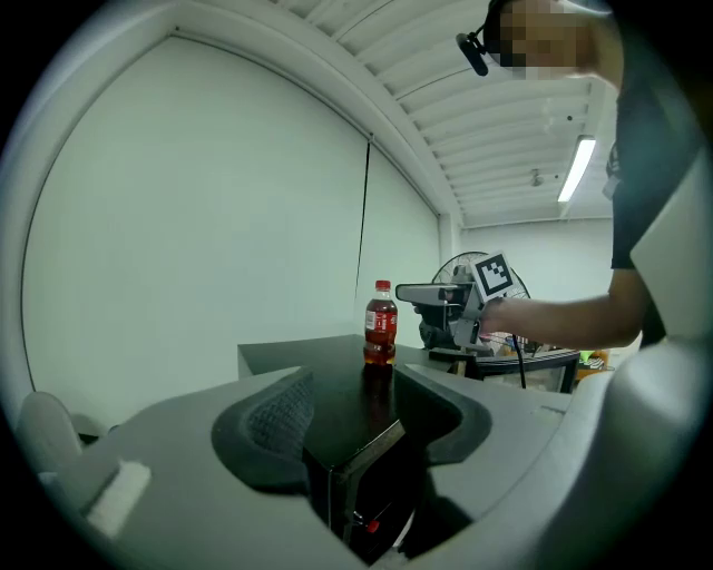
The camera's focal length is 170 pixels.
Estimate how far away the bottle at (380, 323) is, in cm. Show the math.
Actual span ≈ 5.5 cm
Opposite edges: (364, 322), (395, 324)
Span in the image = √((395 − 364)² + (324 − 322)²) = 31 px
Distance = focal length × actual span ÷ span in the image = 170 × 5.5 ÷ 31 = 30.2 cm
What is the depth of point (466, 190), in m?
2.185
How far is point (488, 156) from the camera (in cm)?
143.6
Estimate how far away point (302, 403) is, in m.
0.093
